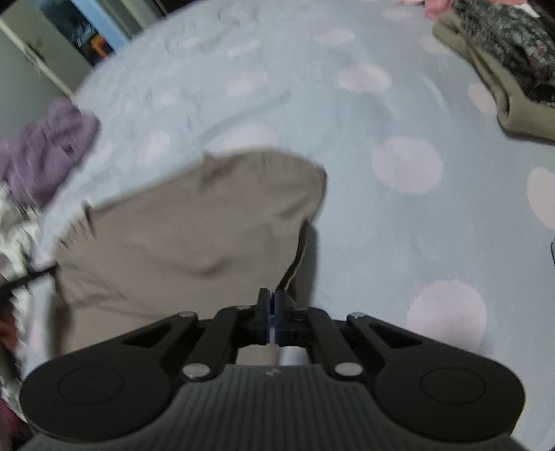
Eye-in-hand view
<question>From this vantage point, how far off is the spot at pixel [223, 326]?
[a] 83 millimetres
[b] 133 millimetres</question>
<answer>[a] 83 millimetres</answer>
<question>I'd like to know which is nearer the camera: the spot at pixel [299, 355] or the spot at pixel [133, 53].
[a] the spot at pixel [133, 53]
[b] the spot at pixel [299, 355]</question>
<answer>[b] the spot at pixel [299, 355]</answer>
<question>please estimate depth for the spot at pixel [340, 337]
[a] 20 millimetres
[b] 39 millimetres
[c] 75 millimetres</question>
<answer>[c] 75 millimetres</answer>
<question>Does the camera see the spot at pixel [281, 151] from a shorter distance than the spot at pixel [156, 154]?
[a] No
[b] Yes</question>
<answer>[b] Yes</answer>
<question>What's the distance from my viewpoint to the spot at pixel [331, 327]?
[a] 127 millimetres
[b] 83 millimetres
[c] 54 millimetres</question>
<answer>[b] 83 millimetres</answer>
